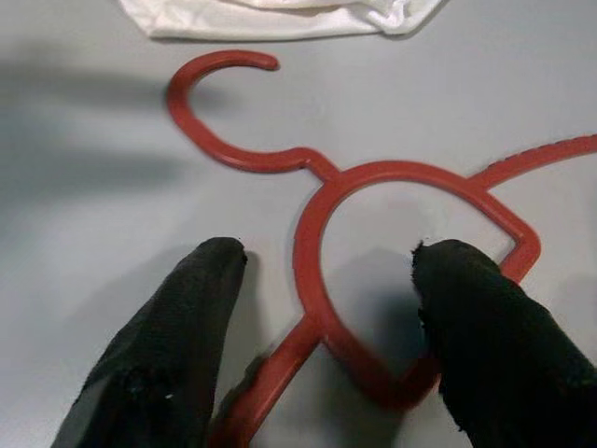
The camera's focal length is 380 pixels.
Input: For the spot at (446, 74) and the spot at (37, 284), how much farther from the camera is the first (m)? No need to be exact. Tell me briefly.
Output: It's 0.08 m deeper.
Input: Quick one: the spot at (369, 236) nearer the lens than the spot at (272, 24)? Reply YES or NO.
Output: YES
Input: Range to the spot at (30, 379) (m)? No need to be exact. Tell me briefly.
Output: Roughly 0.09 m.
Input: What's the 3D distance the spot at (320, 14) to the spot at (147, 221) (m)? No need to be exact. Tell me briefly.
Output: Roughly 0.14 m.
Input: Which one is more distant from the lens: the spot at (147, 221) or the spot at (320, 14)? Tell me briefly.
Output: The spot at (320, 14), it's more distant.
Input: what's the real distance the spot at (272, 24) to the spot at (37, 284)
Use m. No need to be exact. Tell me briefly.
Output: Roughly 0.15 m in a straight line.
Input: What's the spatial distance between the spot at (30, 379) and the spot at (446, 74) (m)? No need to be exact. Tell me briefly.
Output: Looks like 0.19 m.
